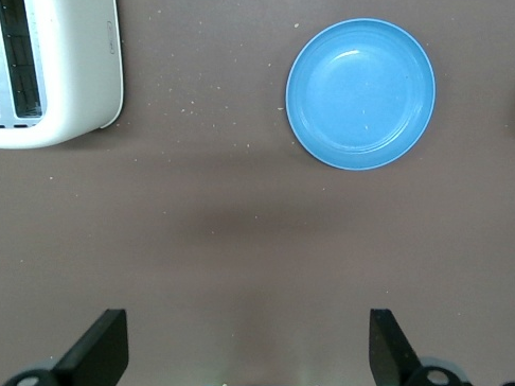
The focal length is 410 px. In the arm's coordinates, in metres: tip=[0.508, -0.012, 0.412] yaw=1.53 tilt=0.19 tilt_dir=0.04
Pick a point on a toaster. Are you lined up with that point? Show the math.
Toaster: pixel (29, 52)
Where the gripper would land: (263, 123)
Error right in the image ≈ -0.232 m
Error up in the image ≈ 0.103 m
Image right, in the arm's axes = (cos(yaw), sin(yaw)) = (cos(1.53), sin(1.53)) = (0.041, 0.999)
Image up, in the arm's axes = (-sin(yaw), cos(yaw)) = (-0.999, 0.041)
Move = error right · image right + error up · image up = -0.232 · (0.041, 0.999) + 0.103 · (-0.999, 0.041) = (-0.112, -0.228) m
New position = tip + move = (0.508, -0.012) + (-0.112, -0.228) = (0.396, -0.240) m
Distance to move = √((-0.112)² + (-0.228)²) = 0.254 m
Lined up (within 0.02 m)? 0.254 ≥ 0.02, so no
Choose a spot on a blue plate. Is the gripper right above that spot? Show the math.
Blue plate: pixel (360, 86)
Where the gripper would land: (263, 123)
Error right in the image ≈ 0.133 m
Error up in the image ≈ 0.047 m
Image right, in the arm's axes = (cos(yaw), sin(yaw)) = (cos(1.53), sin(1.53)) = (0.041, 0.999)
Image up, in the arm's axes = (-sin(yaw), cos(yaw)) = (-0.999, 0.041)
Move = error right · image right + error up · image up = 0.133 · (0.041, 0.999) + 0.047 · (-0.999, 0.041) = (-0.042, 0.135) m
New position = tip + move = (0.508, -0.012) + (-0.042, 0.135) = (0.466, 0.123) m
Distance to move = √((-0.042)² + 0.135²) = 0.141 m
Lined up (within 0.02 m)? 0.141 ≥ 0.02, so no
